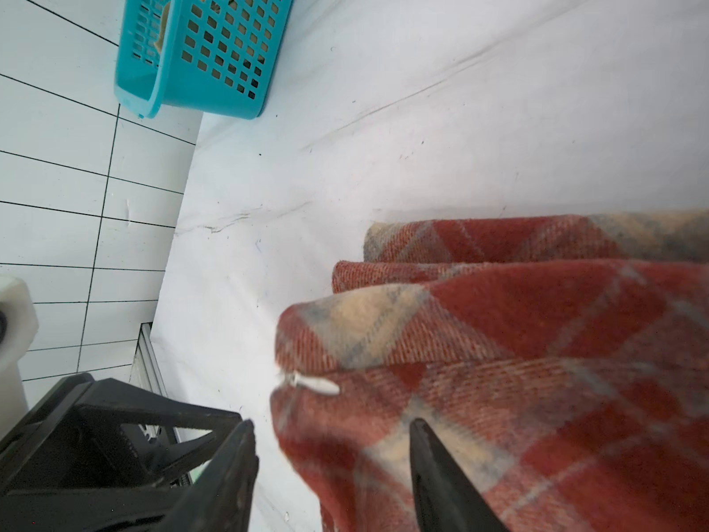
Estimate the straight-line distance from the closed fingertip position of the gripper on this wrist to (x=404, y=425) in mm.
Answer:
33

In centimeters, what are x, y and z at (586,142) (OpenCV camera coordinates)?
(9.8, -4.9, 13.4)

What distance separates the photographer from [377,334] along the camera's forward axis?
116 millimetres

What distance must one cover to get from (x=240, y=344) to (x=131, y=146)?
34.5 cm

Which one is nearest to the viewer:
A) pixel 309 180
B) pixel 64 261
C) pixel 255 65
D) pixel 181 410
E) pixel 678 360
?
pixel 678 360

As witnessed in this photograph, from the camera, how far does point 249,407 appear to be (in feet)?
0.93

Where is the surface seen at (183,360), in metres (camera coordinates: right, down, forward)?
(-0.241, 0.124, 0.400)

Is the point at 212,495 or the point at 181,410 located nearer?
the point at 212,495

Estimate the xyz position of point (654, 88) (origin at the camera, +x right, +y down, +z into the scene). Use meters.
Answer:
(0.114, -0.063, 0.123)

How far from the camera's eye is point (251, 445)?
0.09m

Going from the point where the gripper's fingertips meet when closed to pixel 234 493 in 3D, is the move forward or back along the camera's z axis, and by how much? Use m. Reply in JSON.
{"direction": "back", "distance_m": 0.021}

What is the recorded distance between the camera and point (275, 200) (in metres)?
0.28

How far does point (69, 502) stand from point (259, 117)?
315 millimetres

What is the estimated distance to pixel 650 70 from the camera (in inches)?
4.88

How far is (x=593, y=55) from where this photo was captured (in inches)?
5.33

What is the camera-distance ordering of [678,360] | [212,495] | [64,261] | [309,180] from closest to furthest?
[212,495], [678,360], [309,180], [64,261]

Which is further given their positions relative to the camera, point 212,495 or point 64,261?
point 64,261

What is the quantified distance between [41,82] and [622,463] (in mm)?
588

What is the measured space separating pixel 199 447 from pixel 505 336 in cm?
15.8

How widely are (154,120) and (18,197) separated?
0.656ft

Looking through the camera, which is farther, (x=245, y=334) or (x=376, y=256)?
(x=245, y=334)

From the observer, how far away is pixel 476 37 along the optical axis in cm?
16.9

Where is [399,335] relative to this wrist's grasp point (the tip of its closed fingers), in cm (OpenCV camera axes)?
(2.3, -2.6, 1.9)

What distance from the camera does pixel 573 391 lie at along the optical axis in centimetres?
9.8

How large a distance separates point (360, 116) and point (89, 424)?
237 mm

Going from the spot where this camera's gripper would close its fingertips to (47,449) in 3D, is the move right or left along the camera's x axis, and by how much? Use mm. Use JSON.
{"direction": "left", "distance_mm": 125}

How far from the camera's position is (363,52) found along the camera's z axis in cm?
22.3
